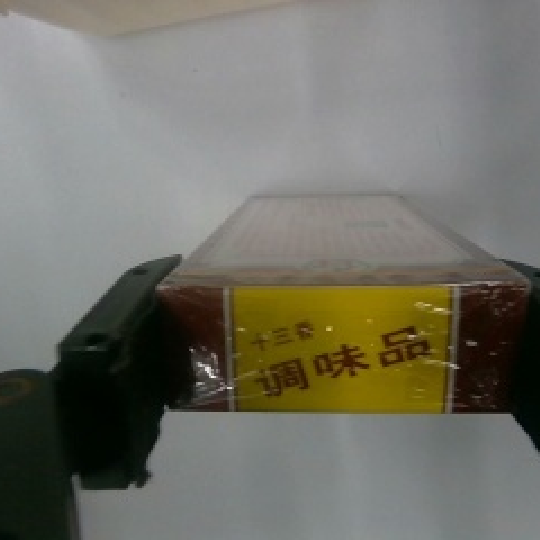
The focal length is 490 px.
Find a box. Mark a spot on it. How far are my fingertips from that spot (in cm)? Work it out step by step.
Where the fingertips would meet: pixel (323, 298), depth ~ 11.2 cm
Box: pixel (343, 309), depth ~ 7.4 cm
Ahead = object depth - fingertip depth = 7.4 - 11.2 = -3.8 cm
Right of the fingertips ~ 0.0 cm
Down from the fingertips ~ -0.1 cm
Total distance = sqrt(ahead**2 + right**2 + down**2) = sqrt((-3.8)**2 + 0.0**2 + (-0.1)**2) = 3.8 cm
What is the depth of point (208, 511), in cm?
23.5
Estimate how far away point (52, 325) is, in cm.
21.4
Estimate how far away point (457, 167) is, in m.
0.19
